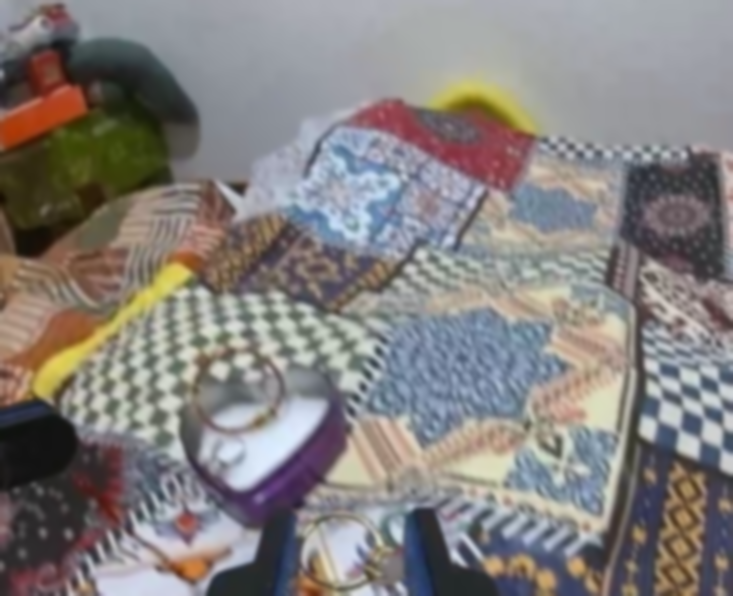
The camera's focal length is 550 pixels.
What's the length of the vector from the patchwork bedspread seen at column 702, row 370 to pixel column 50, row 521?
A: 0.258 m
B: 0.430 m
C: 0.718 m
B: 0.430 m
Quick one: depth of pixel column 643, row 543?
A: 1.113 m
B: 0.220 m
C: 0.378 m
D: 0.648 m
B: 0.220 m
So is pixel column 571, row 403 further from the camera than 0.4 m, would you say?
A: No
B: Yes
A: No
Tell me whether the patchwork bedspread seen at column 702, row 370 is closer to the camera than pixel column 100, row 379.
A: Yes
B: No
A: Yes
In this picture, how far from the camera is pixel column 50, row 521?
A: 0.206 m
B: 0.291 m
B: 0.291 m
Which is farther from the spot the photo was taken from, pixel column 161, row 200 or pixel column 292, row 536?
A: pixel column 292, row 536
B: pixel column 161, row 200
B: pixel column 161, row 200
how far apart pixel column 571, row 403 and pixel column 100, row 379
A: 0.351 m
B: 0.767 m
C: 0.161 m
A: 0.351 m
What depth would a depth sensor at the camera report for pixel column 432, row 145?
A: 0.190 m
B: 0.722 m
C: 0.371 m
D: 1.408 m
B: 0.722 m
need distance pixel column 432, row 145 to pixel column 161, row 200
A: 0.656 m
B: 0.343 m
A: 0.656 m
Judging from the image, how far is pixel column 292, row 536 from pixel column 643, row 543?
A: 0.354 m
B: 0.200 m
B: 0.200 m
